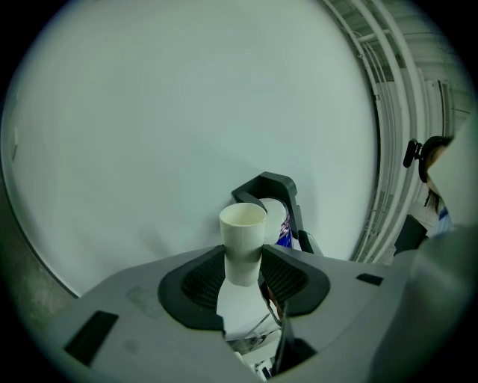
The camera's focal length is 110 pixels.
Operator: From the camera, how far is the surface at x=324, y=216?
Robot: The z-distance from the camera to the surface at x=324, y=216 is 438 millimeters.
Operator: Find the distance between the surface at x=164, y=269 and the camera.
Robot: The depth at the surface at x=164, y=269 is 50 millimeters.
Operator: Tell me how far into the scene the surface at x=259, y=170 sits, measured from the camera.
Robot: The depth of the surface at x=259, y=170 is 260 millimeters.
Operator: Please report the distance between the lens and the surface at x=194, y=204.
Robot: The image puts the surface at x=194, y=204 at a depth of 227 millimeters.
